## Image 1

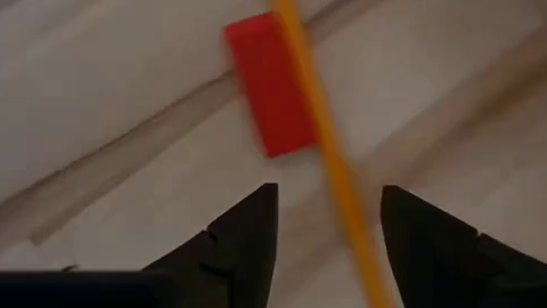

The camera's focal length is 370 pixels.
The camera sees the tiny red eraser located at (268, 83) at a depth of 5.2 inches.
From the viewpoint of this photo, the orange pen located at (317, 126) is 5.2 inches away.
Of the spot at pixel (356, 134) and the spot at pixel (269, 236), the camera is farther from the spot at pixel (356, 134).
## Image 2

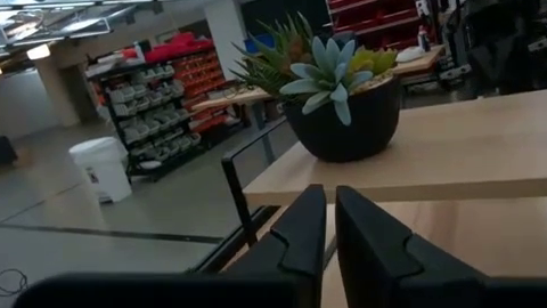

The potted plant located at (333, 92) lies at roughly 10.0 inches from the camera.
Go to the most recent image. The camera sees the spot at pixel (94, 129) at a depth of 197.1 inches.
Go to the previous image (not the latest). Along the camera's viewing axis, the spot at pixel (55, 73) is 5.2 inches out.
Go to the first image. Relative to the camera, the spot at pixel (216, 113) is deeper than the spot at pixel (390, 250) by 1.5 inches.
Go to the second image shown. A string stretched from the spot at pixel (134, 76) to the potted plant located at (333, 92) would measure 173.6 inches.
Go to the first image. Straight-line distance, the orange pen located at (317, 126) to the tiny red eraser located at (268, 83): 0.9 inches.
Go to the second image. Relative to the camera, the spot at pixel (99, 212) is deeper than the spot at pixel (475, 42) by 115.4 inches.
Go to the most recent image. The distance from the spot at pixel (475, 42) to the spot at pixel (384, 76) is 11.6 inches.
